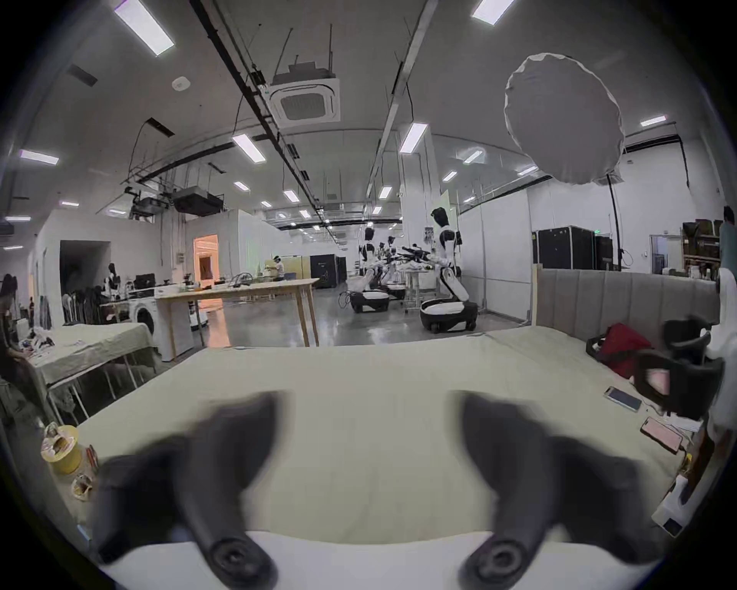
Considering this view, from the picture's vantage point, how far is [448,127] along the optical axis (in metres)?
4.95

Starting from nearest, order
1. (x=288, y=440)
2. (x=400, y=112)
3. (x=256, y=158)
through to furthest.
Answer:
(x=288, y=440)
(x=256, y=158)
(x=400, y=112)

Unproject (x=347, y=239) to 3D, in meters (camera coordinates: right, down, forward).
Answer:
(-0.837, -2.170, 8.287)

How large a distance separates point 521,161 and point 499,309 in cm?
745.4

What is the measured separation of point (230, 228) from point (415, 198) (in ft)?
18.80

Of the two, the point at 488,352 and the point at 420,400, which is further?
the point at 488,352

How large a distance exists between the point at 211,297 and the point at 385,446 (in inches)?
78.66

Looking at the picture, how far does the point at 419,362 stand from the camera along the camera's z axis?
0.83m

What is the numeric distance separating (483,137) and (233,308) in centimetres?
925.3

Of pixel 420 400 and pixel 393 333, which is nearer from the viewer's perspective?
pixel 420 400

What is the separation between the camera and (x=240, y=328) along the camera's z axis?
134.09 inches

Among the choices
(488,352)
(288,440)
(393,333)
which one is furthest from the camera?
(393,333)

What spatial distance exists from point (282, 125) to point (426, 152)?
173.15 inches

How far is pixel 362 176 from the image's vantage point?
8.07 meters

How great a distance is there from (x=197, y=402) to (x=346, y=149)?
25.548ft

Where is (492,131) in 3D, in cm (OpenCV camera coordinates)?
(380.0, -504.7, 472.7)

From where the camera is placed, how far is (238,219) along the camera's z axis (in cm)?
583.4

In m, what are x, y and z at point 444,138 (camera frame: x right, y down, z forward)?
(2.495, -5.154, 5.702)

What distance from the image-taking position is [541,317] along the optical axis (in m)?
1.02

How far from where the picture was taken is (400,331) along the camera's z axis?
2.76m

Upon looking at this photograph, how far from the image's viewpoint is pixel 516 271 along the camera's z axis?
248.8 centimetres

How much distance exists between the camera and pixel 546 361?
0.64m

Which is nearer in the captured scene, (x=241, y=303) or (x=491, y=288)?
(x=491, y=288)
